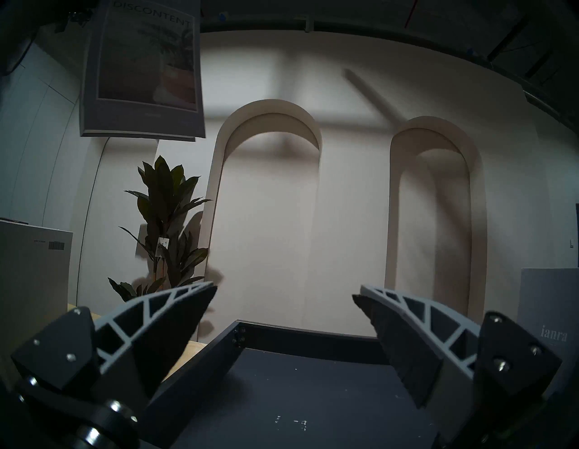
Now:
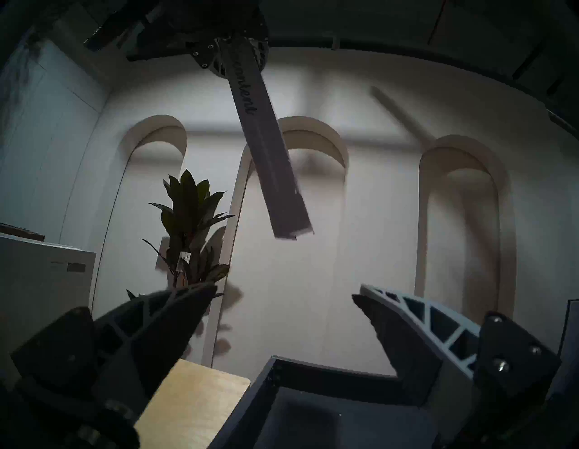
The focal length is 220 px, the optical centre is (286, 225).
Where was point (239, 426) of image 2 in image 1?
[194, 372]
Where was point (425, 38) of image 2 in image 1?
[403, 20]
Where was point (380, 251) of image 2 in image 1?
[352, 230]
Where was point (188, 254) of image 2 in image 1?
[167, 240]
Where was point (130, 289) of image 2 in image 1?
[112, 277]
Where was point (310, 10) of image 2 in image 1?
out of view
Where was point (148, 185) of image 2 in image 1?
[123, 173]
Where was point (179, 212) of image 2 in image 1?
[154, 198]
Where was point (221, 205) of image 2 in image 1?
[197, 190]
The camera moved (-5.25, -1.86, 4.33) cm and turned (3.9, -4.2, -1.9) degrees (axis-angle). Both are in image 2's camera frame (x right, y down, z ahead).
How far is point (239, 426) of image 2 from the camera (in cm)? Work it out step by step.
In image 1: (194, 372)
Lens distortion: too large to triangulate
Estimated depth ≈ 20.4 cm
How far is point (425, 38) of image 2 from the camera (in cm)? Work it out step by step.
In image 1: (403, 20)
Lens distortion: too large to triangulate
Estimated depth ≈ 278.9 cm
